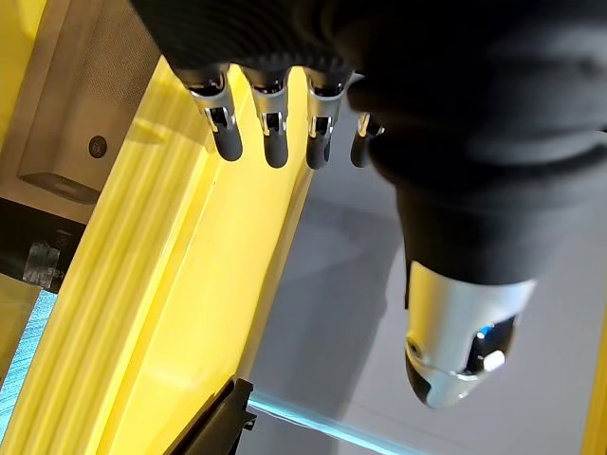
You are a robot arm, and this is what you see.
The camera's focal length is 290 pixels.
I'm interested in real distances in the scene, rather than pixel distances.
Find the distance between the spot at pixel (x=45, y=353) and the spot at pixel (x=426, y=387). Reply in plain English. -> The real-world distance between the spot at pixel (x=45, y=353) and the spot at pixel (x=426, y=387) is approximately 16.9 cm.
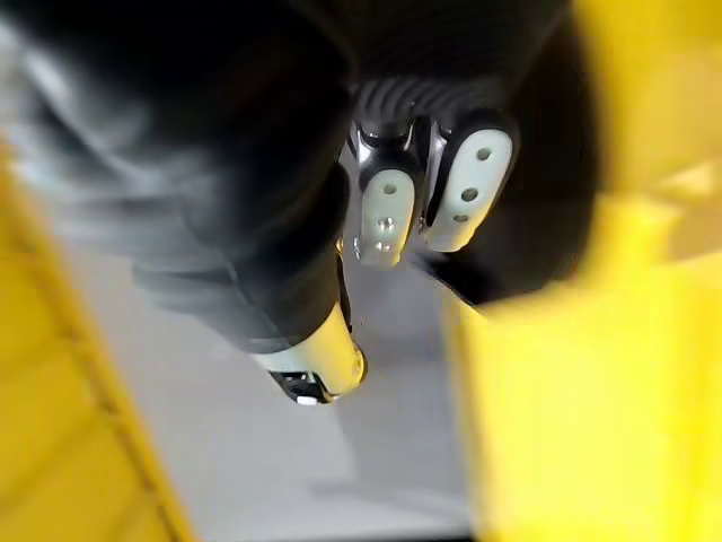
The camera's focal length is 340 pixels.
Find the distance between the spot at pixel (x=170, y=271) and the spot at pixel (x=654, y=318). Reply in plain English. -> The real-world distance between the spot at pixel (x=170, y=271) and the spot at pixel (x=654, y=318) is approximately 21.3 cm.
